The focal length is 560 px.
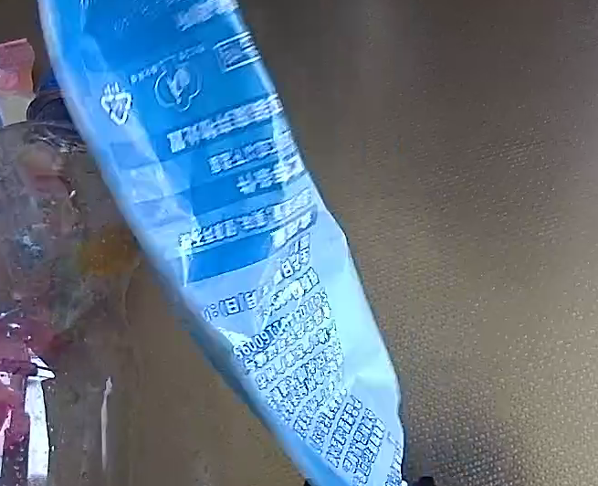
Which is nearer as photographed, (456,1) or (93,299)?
(93,299)

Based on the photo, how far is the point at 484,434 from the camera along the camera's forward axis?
0.119 meters

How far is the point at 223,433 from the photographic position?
0.133 meters

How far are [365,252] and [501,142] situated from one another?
51 mm

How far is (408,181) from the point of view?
5.90 inches

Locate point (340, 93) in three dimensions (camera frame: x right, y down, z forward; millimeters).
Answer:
(12, -46, 168)

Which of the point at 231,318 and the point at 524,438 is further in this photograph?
the point at 524,438

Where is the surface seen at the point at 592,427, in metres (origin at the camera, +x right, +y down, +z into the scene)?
(0.069, 0.041, 0.113)

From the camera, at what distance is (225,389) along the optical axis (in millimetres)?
137

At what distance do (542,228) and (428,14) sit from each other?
8.6 cm

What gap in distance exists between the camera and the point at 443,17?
0.173 metres

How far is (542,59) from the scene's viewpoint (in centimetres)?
15.9

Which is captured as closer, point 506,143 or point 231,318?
point 231,318

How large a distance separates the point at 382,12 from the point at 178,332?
0.403 feet

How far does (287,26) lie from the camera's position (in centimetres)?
18.5

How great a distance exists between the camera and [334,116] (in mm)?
164

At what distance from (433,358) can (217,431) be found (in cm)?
5.6
